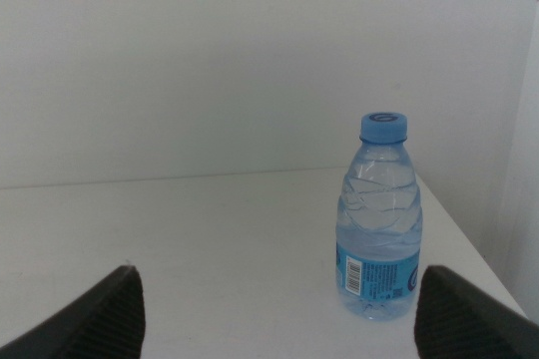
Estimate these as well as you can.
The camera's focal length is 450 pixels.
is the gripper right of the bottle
no
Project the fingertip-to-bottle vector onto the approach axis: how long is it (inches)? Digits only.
8.0
